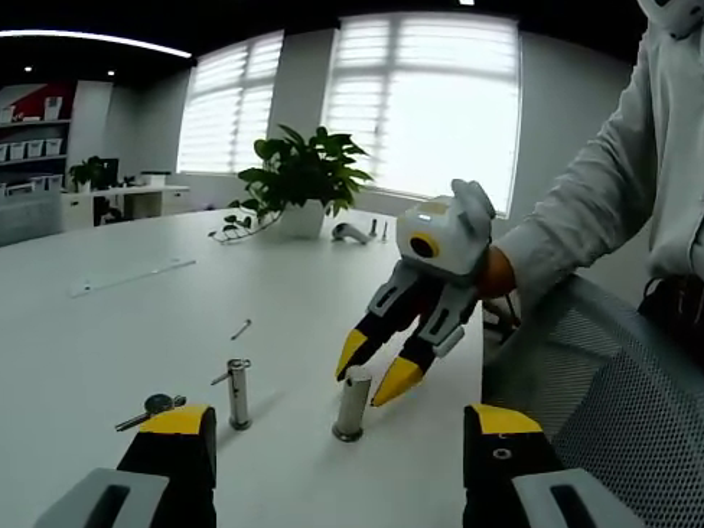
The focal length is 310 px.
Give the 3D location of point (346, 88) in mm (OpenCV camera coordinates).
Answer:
(-26, -1643, 2514)

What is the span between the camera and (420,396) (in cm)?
28.8

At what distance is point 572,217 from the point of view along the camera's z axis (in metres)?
0.259

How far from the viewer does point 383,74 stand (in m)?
2.360

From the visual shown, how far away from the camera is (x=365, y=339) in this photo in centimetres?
26.4

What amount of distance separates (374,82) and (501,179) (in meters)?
1.391

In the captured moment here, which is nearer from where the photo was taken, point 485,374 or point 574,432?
point 574,432

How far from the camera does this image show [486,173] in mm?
2187

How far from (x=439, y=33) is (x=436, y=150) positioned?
3.841 feet

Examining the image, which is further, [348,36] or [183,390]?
[348,36]

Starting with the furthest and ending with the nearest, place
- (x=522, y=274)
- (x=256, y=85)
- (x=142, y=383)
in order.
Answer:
(x=256, y=85) → (x=522, y=274) → (x=142, y=383)

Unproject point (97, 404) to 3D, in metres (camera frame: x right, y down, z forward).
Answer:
(-0.224, 0.123, 0.176)

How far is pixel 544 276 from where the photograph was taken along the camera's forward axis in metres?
0.276

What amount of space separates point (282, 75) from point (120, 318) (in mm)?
3195

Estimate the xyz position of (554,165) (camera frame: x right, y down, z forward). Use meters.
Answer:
(1.580, -0.776, 1.892)

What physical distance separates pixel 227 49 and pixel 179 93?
1006 millimetres

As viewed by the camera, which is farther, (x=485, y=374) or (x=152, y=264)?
(x=152, y=264)

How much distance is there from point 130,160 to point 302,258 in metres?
5.336

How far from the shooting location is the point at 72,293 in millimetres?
341

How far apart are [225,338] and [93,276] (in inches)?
13.87

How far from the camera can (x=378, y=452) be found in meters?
0.209

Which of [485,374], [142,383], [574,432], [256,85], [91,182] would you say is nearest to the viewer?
[574,432]

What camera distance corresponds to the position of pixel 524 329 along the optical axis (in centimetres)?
33.2
